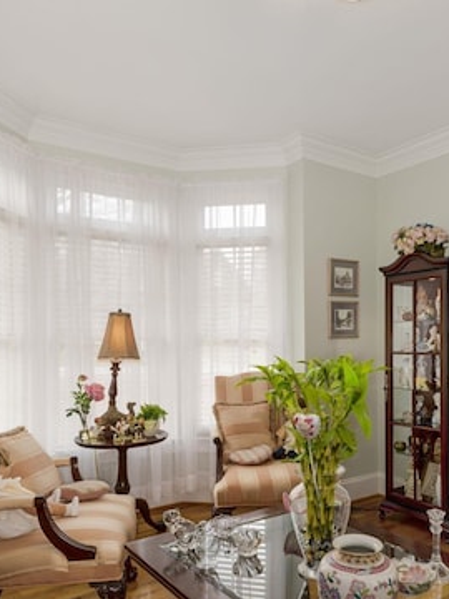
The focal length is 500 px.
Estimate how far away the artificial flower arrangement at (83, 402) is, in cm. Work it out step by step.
Endpoints: (103, 384), (80, 428)
True span ≈ 32.7 cm
Span in pixels = √((103 − 80)² + (428 − 384)²) = 50 px
Distance = focal length × true span ÷ span in pixels = 500 × 32.7 ÷ 50 = 327.0 cm
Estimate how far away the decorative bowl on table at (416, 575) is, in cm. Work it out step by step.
Endpoints: (397, 576), (436, 576)
True span ≈ 12.3 cm
Span in pixels = 436 − 397 = 39 px
Distance = focal length × true span ÷ span in pixels = 500 × 12.3 ÷ 39 = 157.7 cm
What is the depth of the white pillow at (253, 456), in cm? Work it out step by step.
Endpoints: (229, 461), (274, 451)
True span ≈ 31.4 cm
Span in pixels = √((274 − 229)² + (461 − 451)²) = 46 px
Distance = focal length × true span ÷ span in pixels = 500 × 31.4 ÷ 46 = 341.3 cm
